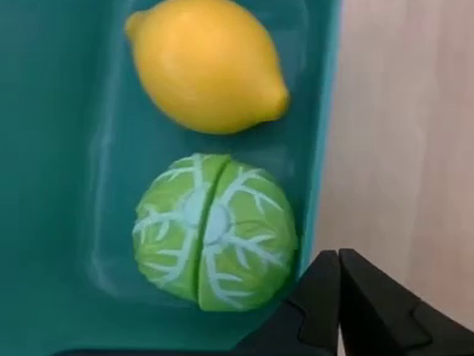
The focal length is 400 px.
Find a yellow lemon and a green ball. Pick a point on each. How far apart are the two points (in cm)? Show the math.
Yellow lemon: pixel (205, 57), depth ≈ 12.1 cm
Green ball: pixel (214, 228), depth ≈ 11.5 cm
Difference in the image plane ≈ 5.1 cm
Depth difference = 12.1 - 11.5 = 0.6 cm
Total distance = sqrt(difference in the image plane^2 + depth difference^2) = sqrt(5.1^2 + 0.6^2) = 5.1 cm
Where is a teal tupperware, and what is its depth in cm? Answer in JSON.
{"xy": [52, 141], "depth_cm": 14.4}
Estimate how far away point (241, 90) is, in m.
0.124
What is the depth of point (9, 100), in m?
0.126
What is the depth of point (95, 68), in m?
0.158
